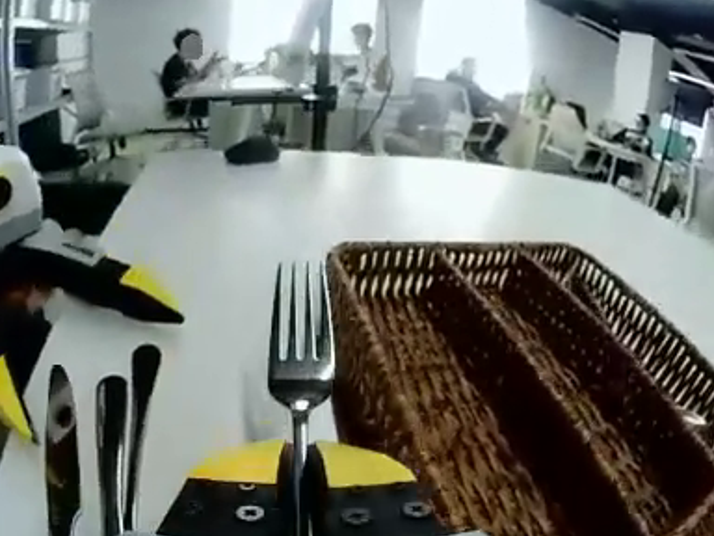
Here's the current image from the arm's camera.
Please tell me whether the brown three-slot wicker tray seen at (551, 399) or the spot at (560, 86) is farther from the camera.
spot at (560, 86)

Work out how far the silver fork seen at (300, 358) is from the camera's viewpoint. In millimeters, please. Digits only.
148

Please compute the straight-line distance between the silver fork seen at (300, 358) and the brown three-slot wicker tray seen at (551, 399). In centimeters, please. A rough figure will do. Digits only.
13

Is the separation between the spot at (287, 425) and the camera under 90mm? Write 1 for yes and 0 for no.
0

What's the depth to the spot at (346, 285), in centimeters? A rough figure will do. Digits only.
22

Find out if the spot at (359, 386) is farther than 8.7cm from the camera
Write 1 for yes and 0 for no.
1

